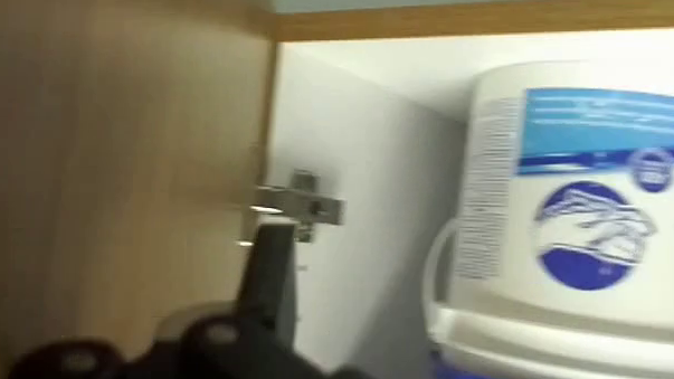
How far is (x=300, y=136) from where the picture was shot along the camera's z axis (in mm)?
510

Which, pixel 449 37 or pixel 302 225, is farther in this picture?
pixel 302 225

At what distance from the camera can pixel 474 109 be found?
0.490 meters

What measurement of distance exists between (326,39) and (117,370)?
0.373 meters

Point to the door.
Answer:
(2, 26)

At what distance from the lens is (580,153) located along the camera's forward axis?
1.426 ft

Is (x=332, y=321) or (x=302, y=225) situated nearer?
(x=302, y=225)

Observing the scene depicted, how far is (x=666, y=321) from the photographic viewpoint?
0.419 m

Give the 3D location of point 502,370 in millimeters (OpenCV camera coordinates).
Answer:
(89, 97, 445)

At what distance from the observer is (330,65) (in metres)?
0.526

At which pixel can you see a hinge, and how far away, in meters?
[298,206], 0.494 meters

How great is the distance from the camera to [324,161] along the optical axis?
1.752ft

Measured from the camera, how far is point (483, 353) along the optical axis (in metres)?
0.454

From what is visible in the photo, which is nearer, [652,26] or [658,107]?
[652,26]

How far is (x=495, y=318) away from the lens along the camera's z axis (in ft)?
1.478

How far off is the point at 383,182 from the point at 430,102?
0.239ft

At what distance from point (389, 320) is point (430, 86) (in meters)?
0.179

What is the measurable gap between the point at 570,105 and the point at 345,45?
0.130 m

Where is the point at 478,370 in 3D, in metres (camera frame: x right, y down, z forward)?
(0.078, 0.099, 0.454)
